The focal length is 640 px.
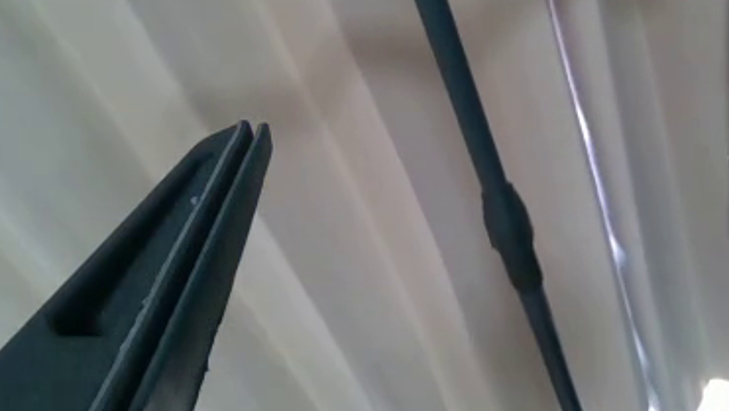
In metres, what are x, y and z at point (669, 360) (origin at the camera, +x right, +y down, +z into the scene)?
(0.432, 0.221, 0.868)

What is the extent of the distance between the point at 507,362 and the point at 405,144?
0.367 meters

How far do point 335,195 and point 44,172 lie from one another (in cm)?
27.1

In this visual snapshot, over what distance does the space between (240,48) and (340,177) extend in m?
0.165

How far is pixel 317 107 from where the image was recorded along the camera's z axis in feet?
2.038

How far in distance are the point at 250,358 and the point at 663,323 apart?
53.7 centimetres

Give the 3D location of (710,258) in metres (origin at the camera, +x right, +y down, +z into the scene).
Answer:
(0.445, 0.069, 0.775)

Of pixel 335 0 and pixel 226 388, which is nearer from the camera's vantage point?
pixel 335 0

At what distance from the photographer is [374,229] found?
70.8 cm

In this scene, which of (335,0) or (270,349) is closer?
(335,0)

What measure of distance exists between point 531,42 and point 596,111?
4.40 inches

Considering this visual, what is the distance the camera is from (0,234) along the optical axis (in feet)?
2.228

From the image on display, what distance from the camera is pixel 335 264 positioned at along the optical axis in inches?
28.89

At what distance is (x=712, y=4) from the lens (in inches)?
23.37

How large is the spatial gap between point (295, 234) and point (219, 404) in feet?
0.928

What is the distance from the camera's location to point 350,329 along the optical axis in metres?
0.791

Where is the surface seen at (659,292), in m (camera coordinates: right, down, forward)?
(0.383, 0.113, 0.794)

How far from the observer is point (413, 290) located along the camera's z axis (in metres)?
0.763

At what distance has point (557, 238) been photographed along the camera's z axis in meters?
0.733

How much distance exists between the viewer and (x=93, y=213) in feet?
2.209

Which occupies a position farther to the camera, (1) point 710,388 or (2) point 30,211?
(1) point 710,388
